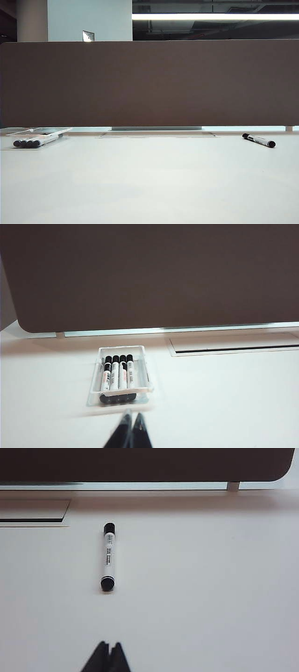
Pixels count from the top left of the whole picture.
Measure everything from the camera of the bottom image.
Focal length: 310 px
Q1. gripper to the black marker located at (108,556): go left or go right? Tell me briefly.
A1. Left, that's it.

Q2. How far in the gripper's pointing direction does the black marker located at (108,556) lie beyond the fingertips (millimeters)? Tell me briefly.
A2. About 254 millimetres along the axis.

